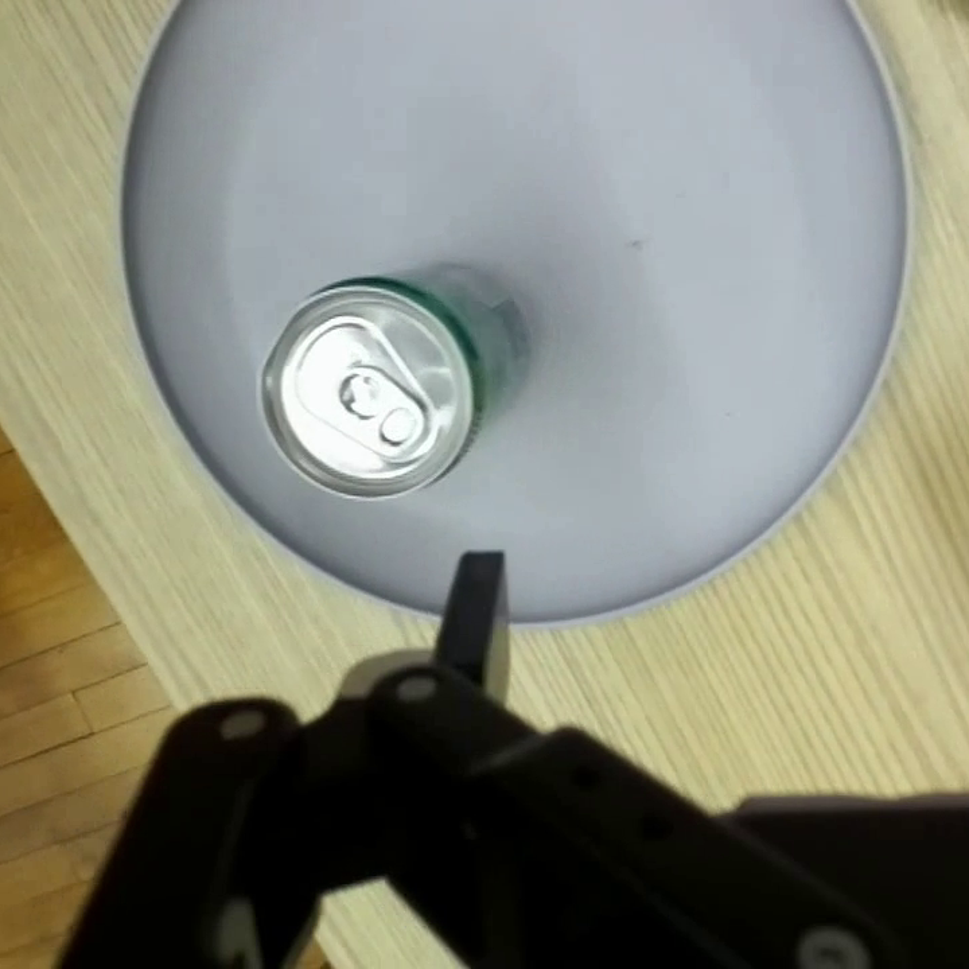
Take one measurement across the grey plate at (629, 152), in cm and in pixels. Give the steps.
True size ~ 26.5 cm
Opposite edges: (135, 311), (896, 311)
Size in pixels = 896 - 135 = 761 px
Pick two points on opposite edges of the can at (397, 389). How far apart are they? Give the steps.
True size ~ 5.4 cm
Opposite edges: (379, 276), (413, 490)
Size in pixels = sqrt((413 - 379)**2 + (490 - 276)**2) = 217 px
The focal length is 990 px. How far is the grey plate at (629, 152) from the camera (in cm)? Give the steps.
Distance = focal length * true size / size in pixels = 990 * 26.5 / 761 = 34.5 cm
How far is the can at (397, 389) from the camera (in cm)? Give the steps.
Distance = focal length * true size / size in pixels = 990 * 5.4 / 217 = 24.6 cm
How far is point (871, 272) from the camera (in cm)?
33.0
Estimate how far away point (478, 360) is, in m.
0.258
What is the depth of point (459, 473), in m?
0.355
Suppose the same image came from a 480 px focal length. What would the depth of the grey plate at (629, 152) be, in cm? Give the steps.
Distance = focal length * true size / size in pixels = 480 * 26.5 / 761 = 16.7 cm
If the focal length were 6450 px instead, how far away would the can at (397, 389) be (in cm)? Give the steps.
Distance = focal length * true size / size in pixels = 6450 * 5.4 / 217 = 160.5 cm
